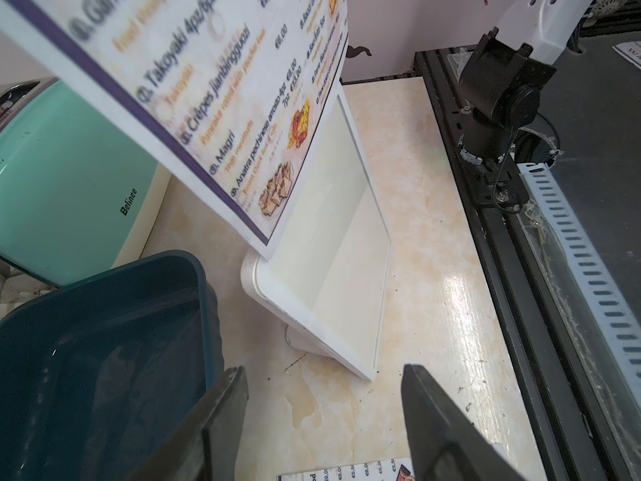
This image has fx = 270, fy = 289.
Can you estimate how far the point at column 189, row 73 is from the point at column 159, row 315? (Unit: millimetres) about 359 millimetres
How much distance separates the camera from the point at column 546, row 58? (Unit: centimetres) about 27.9 centimetres
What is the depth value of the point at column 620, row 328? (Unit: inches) about 11.1 inches
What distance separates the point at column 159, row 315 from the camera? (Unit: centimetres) about 35.9 centimetres
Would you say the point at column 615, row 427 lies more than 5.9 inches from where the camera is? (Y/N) Y
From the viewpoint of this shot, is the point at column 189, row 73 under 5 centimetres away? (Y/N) N
